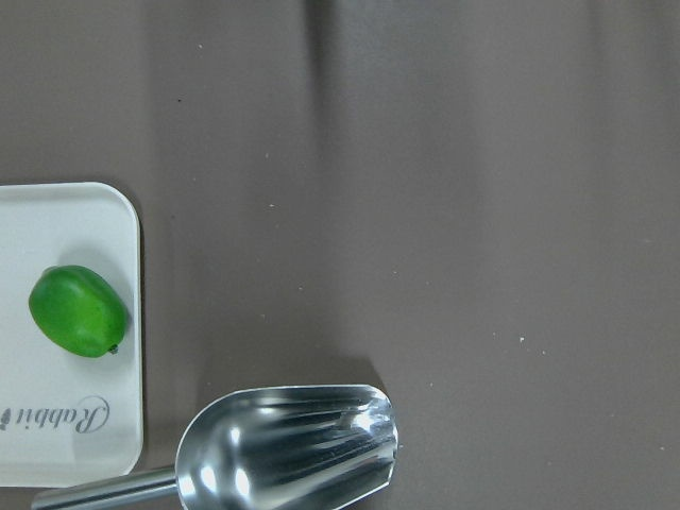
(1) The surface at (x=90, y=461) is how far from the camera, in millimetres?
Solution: Depth: 365 mm.
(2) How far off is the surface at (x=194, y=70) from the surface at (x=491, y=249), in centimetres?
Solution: approx 25.6 cm
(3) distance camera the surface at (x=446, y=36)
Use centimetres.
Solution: Depth: 35.6 cm.
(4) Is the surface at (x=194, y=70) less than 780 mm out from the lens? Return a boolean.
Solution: true
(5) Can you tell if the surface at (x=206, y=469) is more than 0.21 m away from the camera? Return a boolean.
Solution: true
